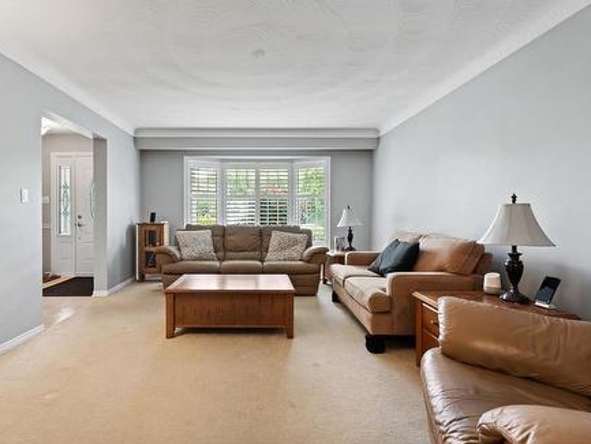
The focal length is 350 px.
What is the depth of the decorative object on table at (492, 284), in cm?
250.2
